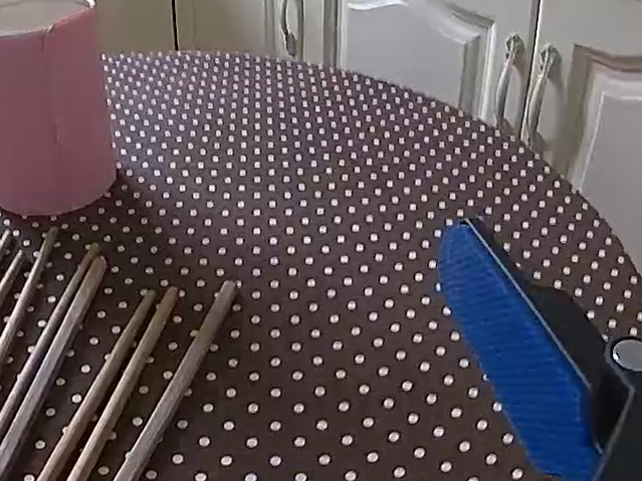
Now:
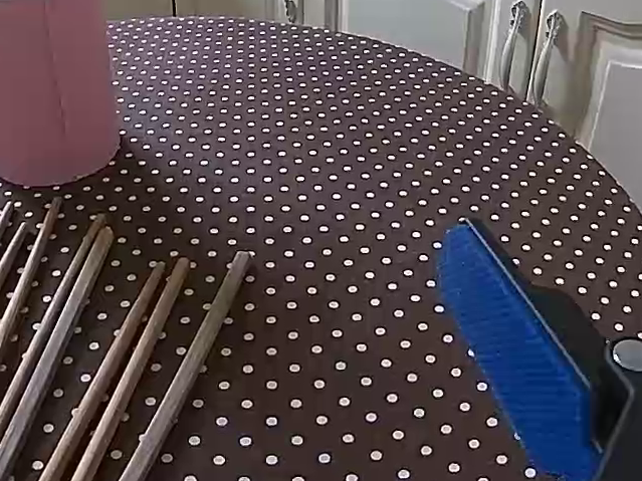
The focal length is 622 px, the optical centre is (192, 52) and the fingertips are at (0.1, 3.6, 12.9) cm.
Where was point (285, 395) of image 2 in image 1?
[266, 418]
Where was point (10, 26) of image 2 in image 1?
[10, 62]
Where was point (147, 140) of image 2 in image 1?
[142, 173]
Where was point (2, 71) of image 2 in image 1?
[2, 105]
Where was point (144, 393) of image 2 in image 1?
[131, 413]
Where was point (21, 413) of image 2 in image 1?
[14, 430]
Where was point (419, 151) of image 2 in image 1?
[406, 185]
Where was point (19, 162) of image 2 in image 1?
[18, 192]
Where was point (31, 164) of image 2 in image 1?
[29, 195]
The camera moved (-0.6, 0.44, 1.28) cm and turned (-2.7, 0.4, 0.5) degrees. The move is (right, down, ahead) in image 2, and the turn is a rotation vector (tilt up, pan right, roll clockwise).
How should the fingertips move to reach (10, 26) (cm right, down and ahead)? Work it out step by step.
Same point in image 1: (10, 62)
Lens distortion: small
Corrected for the turn = (10, 62) rotated by (2.7, -0.4, -0.5) degrees = (5, 34)
Disparity in y = 34 − 26 = 8 px, too small to triangulate
Depth by eye ≈ 29.3 cm
Right of the camera ≈ -8.8 cm
Down from the camera ≈ -1.3 cm
Offset = (right, down, depth) − fingertips = (-8.8, -1.3, 29.3) − (0.1, 3.6, 12.9) = (-8.9, -4.9, 16.4) cm
If I closed now, would that point be between the fingertips? no
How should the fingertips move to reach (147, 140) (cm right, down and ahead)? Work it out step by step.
Same point in image 1: (142, 173)
Lens distortion: small
Corrected for the turn = (142, 173) rotated by (2.7, -0.4, -0.5) degrees = (139, 143)
Disparity in x = 139 − 147 = -8 px, too small to triangulate
Depth by eye ≈ 36.7 cm
Right of the camera = (x − centre x) × depth / focal length = (147 − 192) × 36.7 / 622 = -2.7 cm
Down from the camera = (y − centre y) × depth / focal length = (140 − 52) × 36.7 / 622 = 5.2 cm
Offset = (right, down, depth) − fingertips = (-2.7, 5.2, 36.7) − (0.1, 3.6, 12.9) = (-2.8, 1.6, 23.8) cm
If I closed now, would that point be between the fingertips? no
